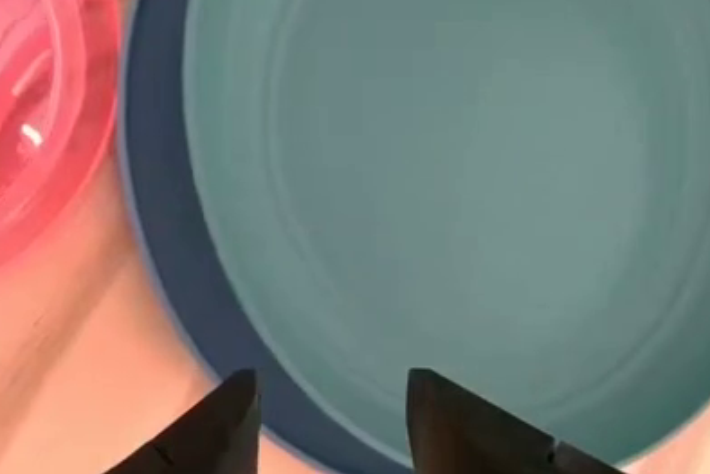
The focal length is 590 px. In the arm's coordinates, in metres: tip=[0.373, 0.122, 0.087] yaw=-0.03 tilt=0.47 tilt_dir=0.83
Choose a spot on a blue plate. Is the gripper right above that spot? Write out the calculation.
Blue plate: at (191, 283)
Spot straight below the gripper: (276, 360)
Error right in the picture: about -0.017 m
Error up in the picture: about 0.019 m
Picture right, in the arm's axes = (cos(yaw), sin(yaw)) = (cos(-0.03), sin(-0.03)) = (1.000, -0.030)
Picture up, in the arm's axes = (-sin(yaw), cos(yaw)) = (0.030, 1.000)
Move = error right * picture right + error up * picture up = -0.017 * (1.000, -0.030) + 0.019 * (0.030, 1.000) = (-0.016, 0.020) m
Target = tip + move = (0.373, 0.122) + (-0.016, 0.020) = (0.357, 0.142) m
Distance to move = sqrt((-0.016)^2 + 0.020^2) = 0.026 m
Lined up (within 0.02 m)? 0.026 >= 0.02, so no
